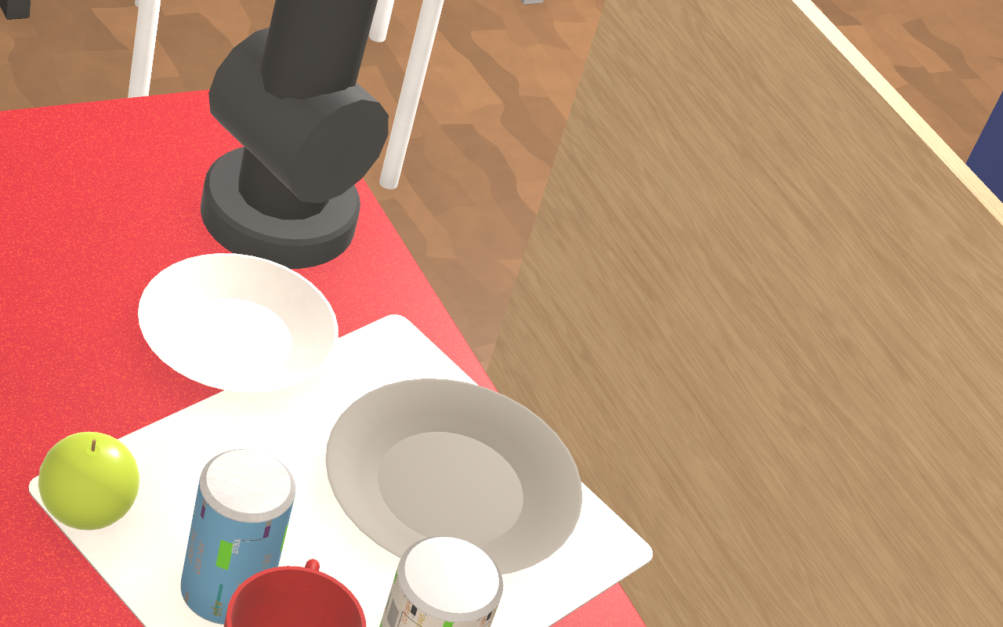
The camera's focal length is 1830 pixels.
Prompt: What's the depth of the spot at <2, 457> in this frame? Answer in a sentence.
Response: The distance between the lens and the spot at <2, 457> is 1.38 m.

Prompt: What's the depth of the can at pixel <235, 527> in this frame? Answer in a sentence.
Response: The distance between the lens and the can at pixel <235, 527> is 1.24 m.

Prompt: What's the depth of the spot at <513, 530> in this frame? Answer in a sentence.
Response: The distance between the lens and the spot at <513, 530> is 1.44 m.

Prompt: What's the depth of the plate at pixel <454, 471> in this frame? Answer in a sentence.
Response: The distance between the lens and the plate at pixel <454, 471> is 1.47 m.

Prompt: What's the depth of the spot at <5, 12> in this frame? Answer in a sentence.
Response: The distance between the lens and the spot at <5, 12> is 2.82 m.

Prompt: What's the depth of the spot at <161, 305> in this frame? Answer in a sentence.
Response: The distance between the lens and the spot at <161, 305> is 1.52 m.

